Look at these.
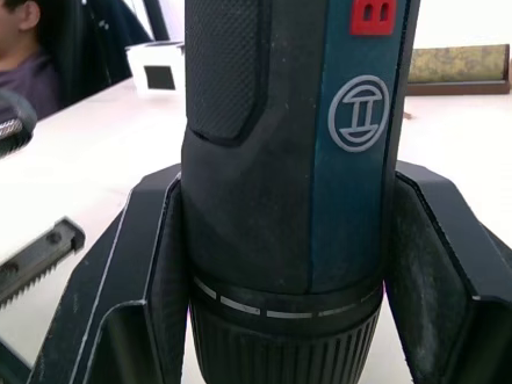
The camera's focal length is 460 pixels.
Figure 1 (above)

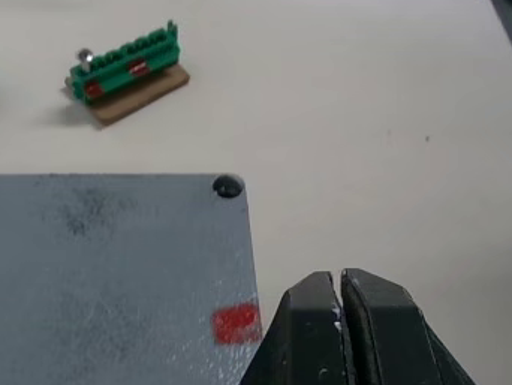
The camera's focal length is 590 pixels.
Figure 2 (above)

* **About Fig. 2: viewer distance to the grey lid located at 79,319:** 12.0 cm
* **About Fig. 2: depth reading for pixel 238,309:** 12.4 cm
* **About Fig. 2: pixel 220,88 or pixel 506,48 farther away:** Pixel 506,48
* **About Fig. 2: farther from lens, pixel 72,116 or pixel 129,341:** Pixel 72,116
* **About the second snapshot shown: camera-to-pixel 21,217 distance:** 13.4 cm
